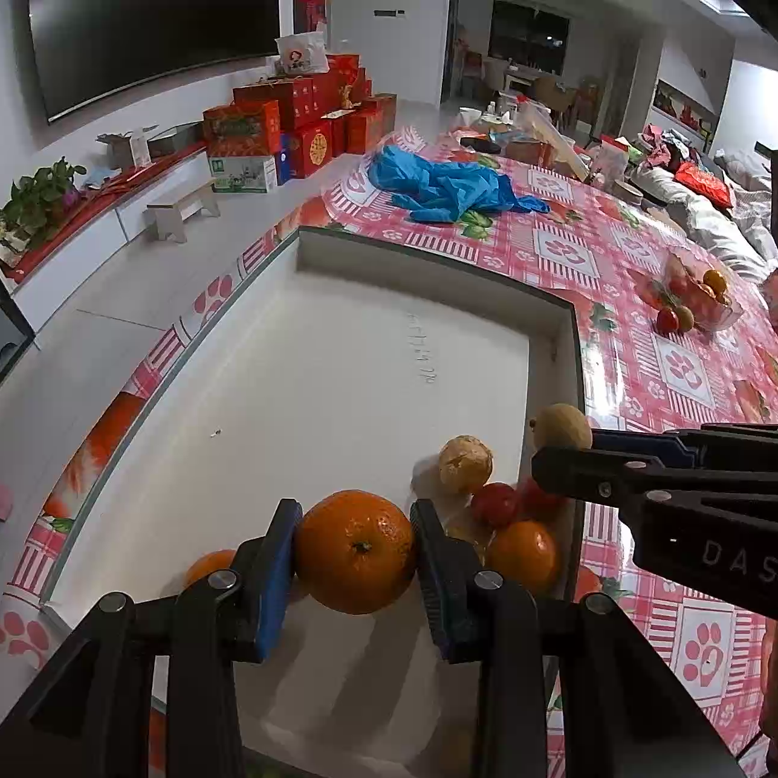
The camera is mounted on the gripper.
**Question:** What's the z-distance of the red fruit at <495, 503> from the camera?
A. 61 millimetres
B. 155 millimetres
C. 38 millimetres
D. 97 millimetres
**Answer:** B. 155 millimetres

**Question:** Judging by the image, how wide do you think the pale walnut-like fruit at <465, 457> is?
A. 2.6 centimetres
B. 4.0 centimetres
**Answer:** A. 2.6 centimetres

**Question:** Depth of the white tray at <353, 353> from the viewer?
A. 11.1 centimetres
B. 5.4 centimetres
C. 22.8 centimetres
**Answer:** C. 22.8 centimetres

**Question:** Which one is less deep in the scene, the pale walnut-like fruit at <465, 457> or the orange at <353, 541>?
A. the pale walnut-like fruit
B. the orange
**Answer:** B. the orange

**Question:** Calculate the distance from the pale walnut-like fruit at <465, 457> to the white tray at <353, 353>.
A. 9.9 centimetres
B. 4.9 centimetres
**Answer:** A. 9.9 centimetres

